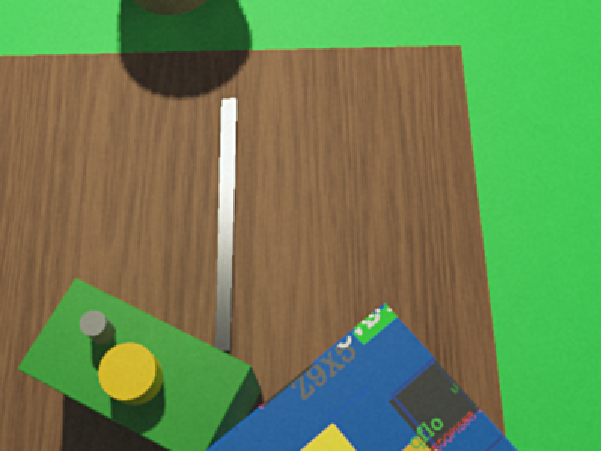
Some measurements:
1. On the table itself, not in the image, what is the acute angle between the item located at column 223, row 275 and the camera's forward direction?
approximately 2 deg
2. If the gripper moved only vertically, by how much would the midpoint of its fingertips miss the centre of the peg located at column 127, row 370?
approximately 11 centimeters
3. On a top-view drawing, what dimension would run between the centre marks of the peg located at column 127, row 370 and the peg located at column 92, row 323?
approximately 3 centimeters
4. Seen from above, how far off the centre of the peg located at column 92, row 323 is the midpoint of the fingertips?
approximately 13 centimeters
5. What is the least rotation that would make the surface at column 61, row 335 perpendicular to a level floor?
approximately 90 deg
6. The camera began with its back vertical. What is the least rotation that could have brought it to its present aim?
approximately 68 deg
